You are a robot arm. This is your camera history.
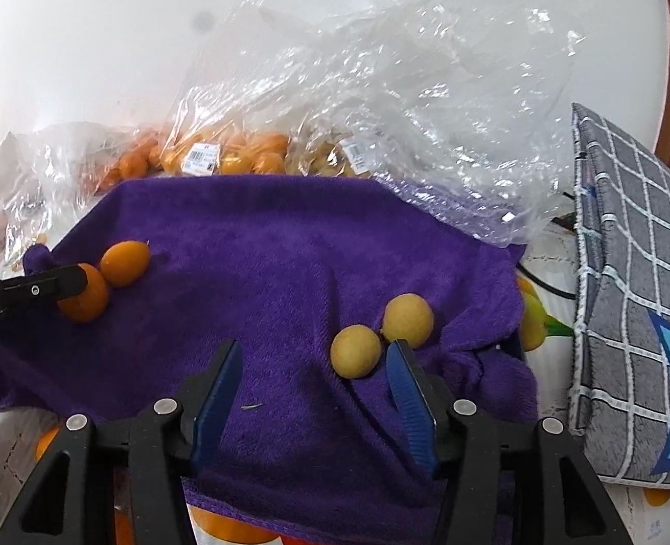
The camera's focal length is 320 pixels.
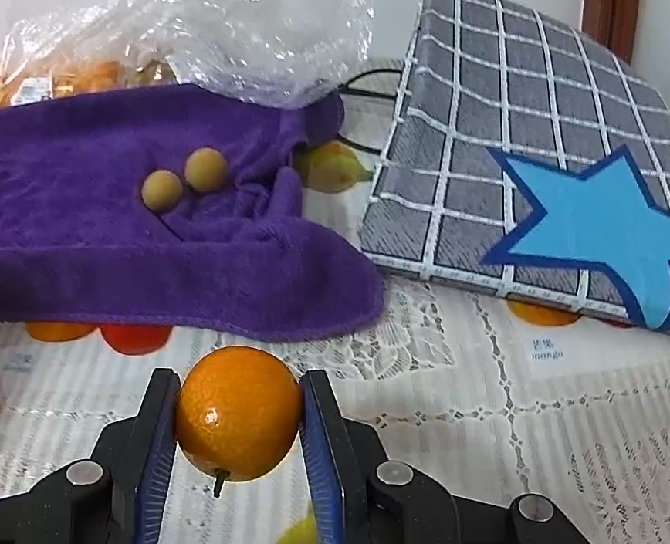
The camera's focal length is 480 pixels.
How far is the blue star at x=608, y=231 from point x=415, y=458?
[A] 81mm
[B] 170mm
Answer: [B]
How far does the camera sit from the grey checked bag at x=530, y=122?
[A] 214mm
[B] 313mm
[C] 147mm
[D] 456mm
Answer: [B]
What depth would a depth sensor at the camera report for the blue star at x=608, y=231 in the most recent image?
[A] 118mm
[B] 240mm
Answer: [B]
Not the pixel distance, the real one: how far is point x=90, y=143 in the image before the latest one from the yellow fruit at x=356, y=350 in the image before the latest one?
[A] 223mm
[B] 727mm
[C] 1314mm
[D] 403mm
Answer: [D]
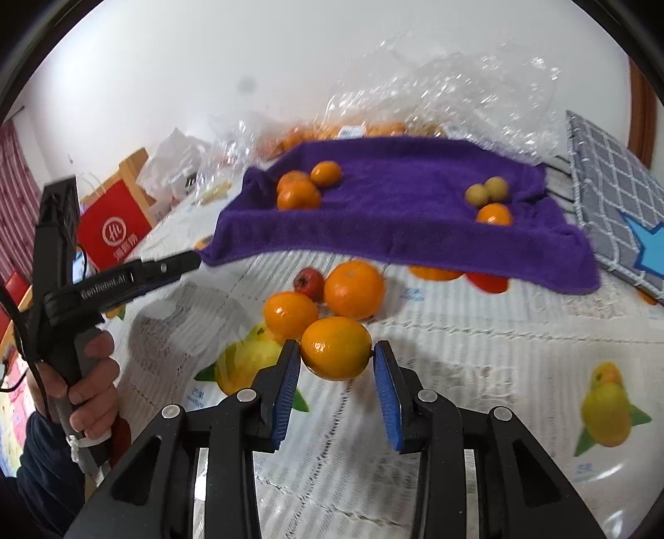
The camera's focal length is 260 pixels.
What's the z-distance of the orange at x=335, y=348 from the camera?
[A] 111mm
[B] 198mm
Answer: [A]
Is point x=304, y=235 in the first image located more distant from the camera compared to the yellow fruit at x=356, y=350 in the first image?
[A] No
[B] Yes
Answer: [B]
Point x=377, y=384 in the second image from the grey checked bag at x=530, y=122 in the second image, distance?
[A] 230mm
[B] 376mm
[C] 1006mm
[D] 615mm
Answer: [A]
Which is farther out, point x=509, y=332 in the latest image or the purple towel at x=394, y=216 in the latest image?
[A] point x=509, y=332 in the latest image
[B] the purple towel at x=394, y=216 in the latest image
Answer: [B]
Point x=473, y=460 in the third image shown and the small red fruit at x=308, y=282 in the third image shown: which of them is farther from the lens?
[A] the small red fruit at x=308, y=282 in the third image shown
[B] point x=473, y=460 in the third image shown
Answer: [A]
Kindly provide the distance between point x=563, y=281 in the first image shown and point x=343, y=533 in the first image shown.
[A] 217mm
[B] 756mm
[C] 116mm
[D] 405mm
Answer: [A]
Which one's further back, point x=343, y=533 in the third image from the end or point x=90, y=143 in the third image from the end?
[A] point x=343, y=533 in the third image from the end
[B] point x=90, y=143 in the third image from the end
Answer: [B]
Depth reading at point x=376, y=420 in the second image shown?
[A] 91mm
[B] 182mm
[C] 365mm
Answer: [B]
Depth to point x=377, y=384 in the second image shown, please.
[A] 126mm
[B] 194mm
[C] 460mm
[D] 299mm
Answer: [B]
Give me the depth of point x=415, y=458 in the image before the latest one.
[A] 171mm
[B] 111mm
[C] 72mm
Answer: [A]
